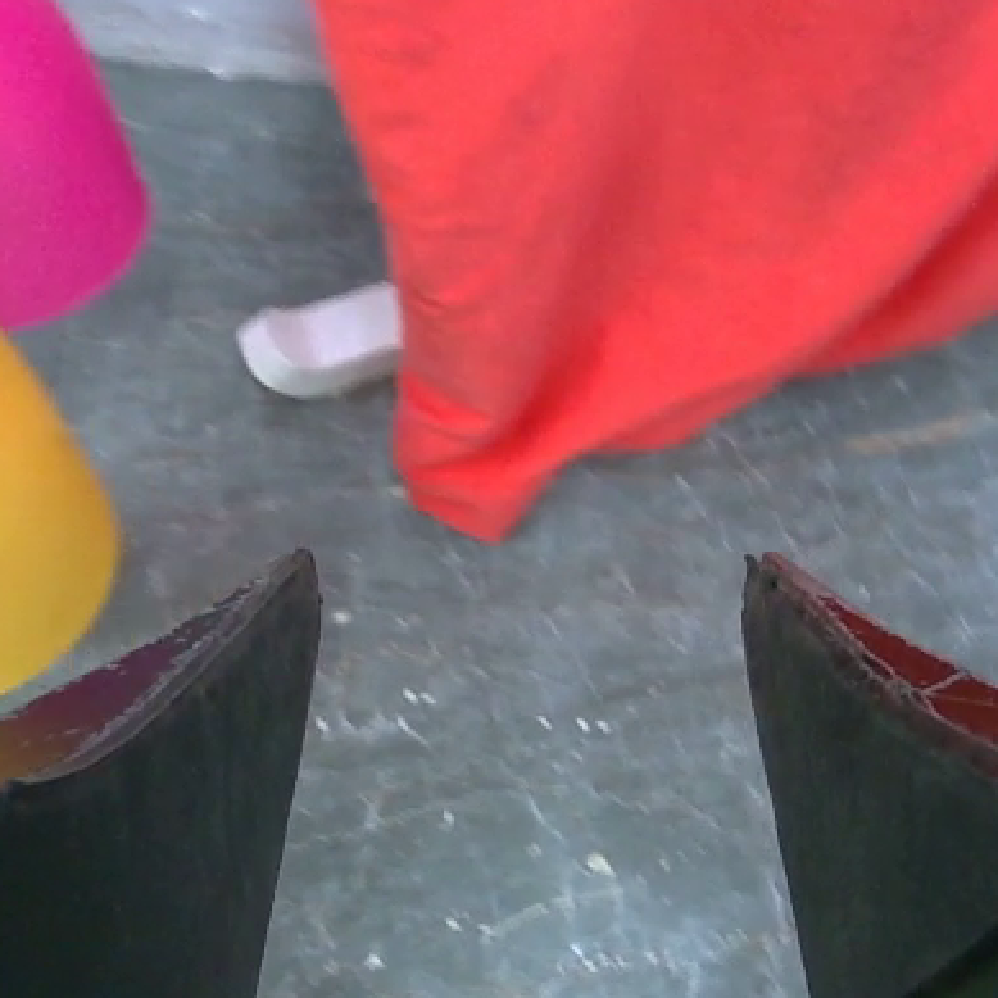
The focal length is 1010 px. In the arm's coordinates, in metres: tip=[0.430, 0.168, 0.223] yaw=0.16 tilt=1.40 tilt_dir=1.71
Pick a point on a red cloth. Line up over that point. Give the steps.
Red cloth: pixel (714, 129)
Spot straight below the gripper: (474, 831)
Error right in the picture ≈ 0.047 m
Error up in the picture ≈ 0.130 m
Picture right, in the arm's axes = (cos(yaw), sin(yaw)) = (cos(0.16), sin(0.16)) = (0.987, 0.159)
Picture up, in the arm's axes = (-sin(yaw), cos(yaw)) = (-0.159, 0.987)
Move = error right × picture right + error up × picture up = 0.047 × (0.987, 0.159) + 0.130 × (-0.159, 0.987) = (0.026, 0.136) m
Goal = tip + move = (0.430, 0.168) + (0.026, 0.136) = (0.456, 0.304) m
Distance to move = √(0.026² + 0.136²) = 0.138 m
Lined up before moving (within 0.02 m)? 0.138 ≥ 0.02, so no
